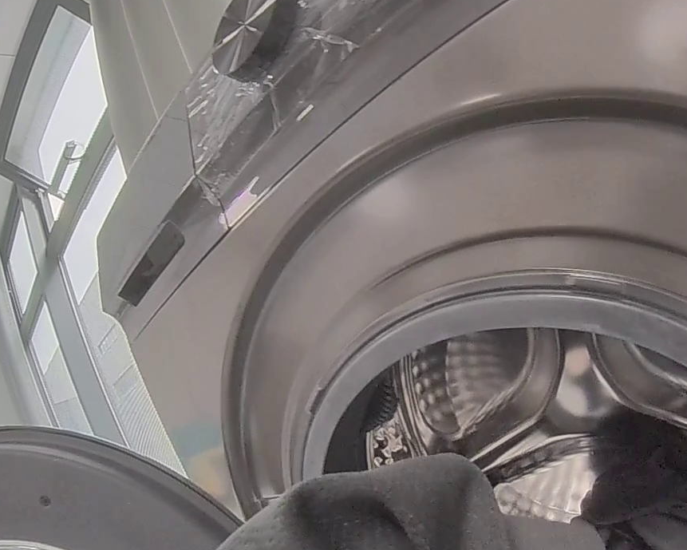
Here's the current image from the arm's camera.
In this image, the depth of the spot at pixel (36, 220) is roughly 247.9 cm.
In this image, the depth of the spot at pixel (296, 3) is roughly 20.2 cm.
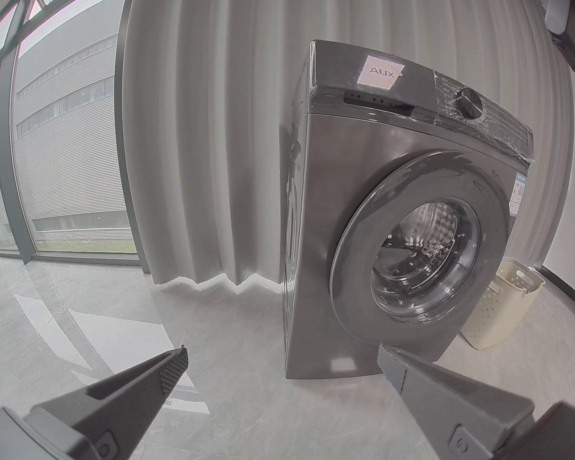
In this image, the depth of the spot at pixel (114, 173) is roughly 90.0 cm.
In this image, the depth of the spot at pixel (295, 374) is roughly 52.8 cm.
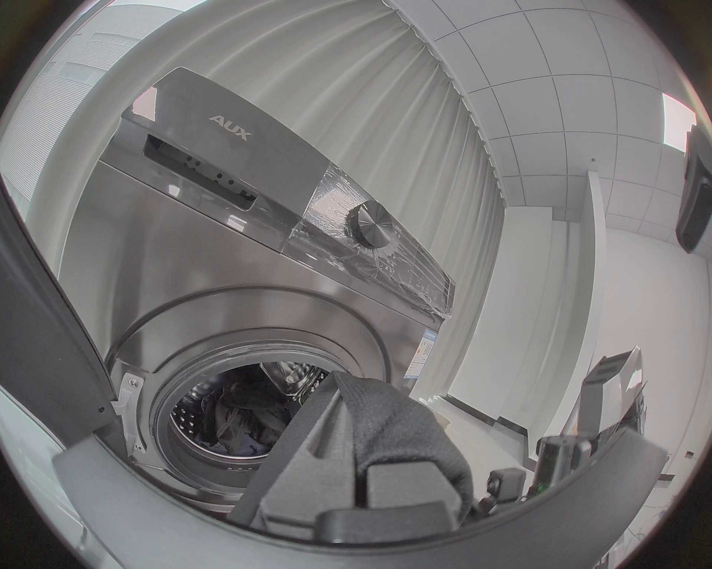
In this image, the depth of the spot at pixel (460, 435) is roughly 124.7 cm.
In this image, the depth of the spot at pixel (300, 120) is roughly 57.8 cm.
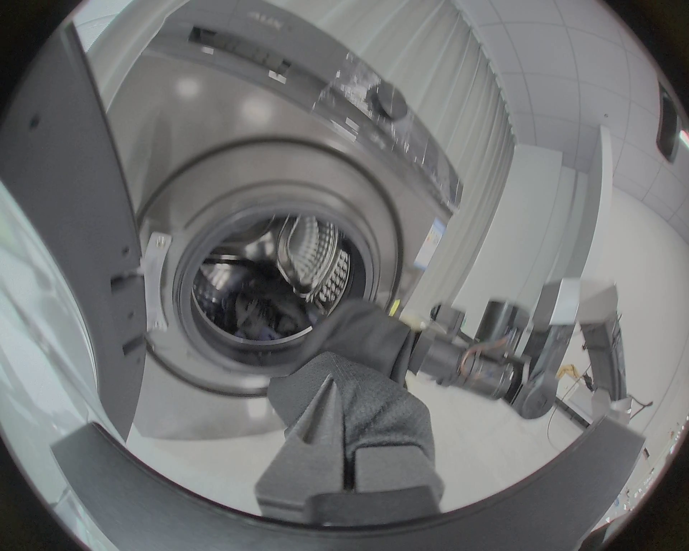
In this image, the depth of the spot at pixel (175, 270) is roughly 16.7 cm.
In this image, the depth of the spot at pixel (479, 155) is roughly 122.9 cm.
